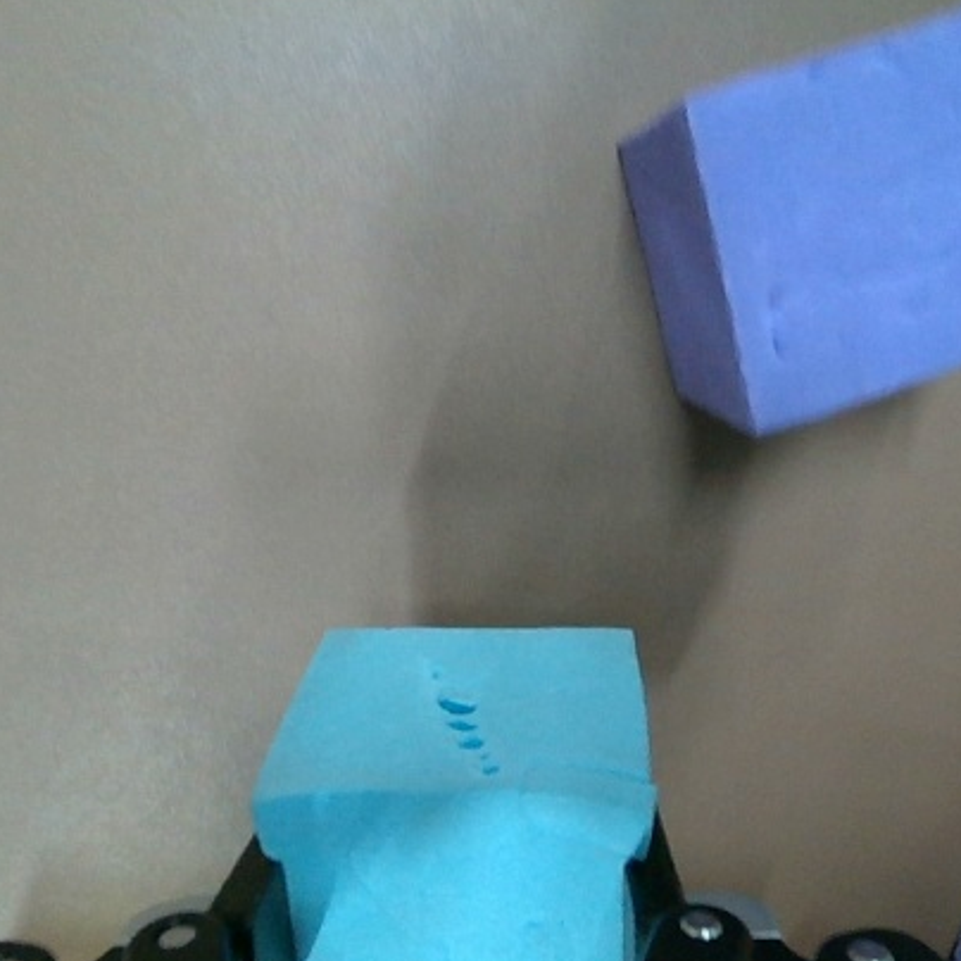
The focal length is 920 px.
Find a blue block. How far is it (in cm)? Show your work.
Position in the image: (855, 234)
Edges: (817, 58), (920, 382)
Span in pixels = √((920 - 817)² + (382 - 58)²) = 340 px
Actual span ≈ 5.8 cm
Depth = focal length · actual span / span in pixels = 920 · 5.8 / 340 = 15.7 cm
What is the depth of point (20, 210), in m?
0.198
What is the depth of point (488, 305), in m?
0.212
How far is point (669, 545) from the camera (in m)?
0.229
